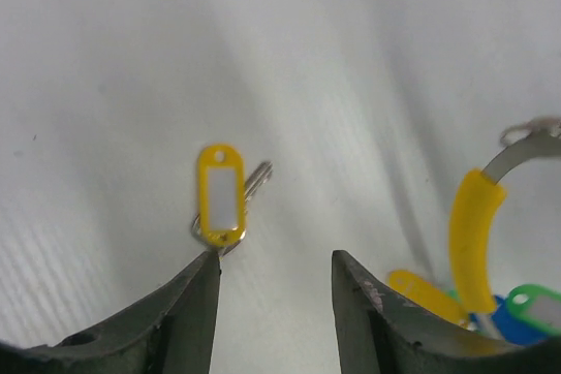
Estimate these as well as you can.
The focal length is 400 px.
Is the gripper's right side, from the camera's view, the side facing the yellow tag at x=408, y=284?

Yes

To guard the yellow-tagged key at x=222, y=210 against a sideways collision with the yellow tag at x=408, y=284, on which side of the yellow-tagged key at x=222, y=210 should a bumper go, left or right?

Right

